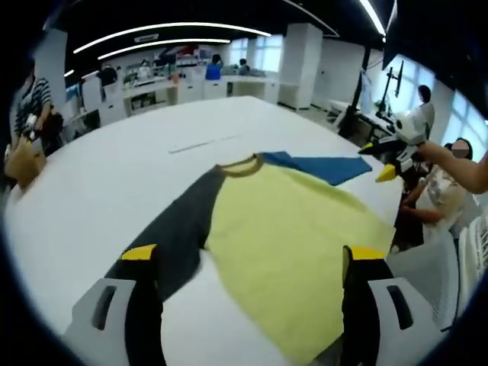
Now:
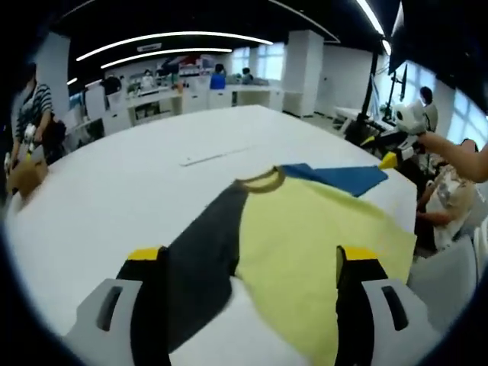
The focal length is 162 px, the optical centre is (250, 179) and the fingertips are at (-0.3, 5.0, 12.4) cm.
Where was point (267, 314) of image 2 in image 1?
[230, 284]
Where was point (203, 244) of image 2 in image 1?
[180, 220]
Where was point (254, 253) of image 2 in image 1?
[224, 230]
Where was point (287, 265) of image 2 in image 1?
[254, 242]
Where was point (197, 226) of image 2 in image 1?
[177, 205]
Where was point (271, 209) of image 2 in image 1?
[244, 191]
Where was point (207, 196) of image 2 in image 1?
[189, 179]
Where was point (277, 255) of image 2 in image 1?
[245, 233]
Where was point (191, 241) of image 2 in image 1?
[170, 217]
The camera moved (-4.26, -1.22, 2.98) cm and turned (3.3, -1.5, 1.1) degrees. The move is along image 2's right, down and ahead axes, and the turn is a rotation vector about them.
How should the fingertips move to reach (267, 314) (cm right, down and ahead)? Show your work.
In image 1: (230, 284)
Lens distortion: too large to triangulate
Depth by eye ≈ 15.7 cm
Right of the camera ≈ 2.2 cm
Down from the camera ≈ 17.7 cm
Offset = (right, down, depth) - fingertips = (2.2, 17.7, 15.7) - (-0.3, 5.0, 12.4) = (2.5, 12.7, 3.3) cm
Is that point where the fingertips would close? no
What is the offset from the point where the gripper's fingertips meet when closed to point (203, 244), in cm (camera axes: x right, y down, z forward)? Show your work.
In image 1: (180, 220)
Lens distortion: too large to triangulate
Depth by eye ≈ 23.9 cm
Right of the camera ≈ -7.5 cm
Down from the camera ≈ 10.4 cm
Offset = (right, down, depth) - fingertips = (-7.5, 10.4, 23.9) - (-0.3, 5.0, 12.4) = (-7.2, 5.4, 11.5) cm
Is that point where the fingertips would close? no
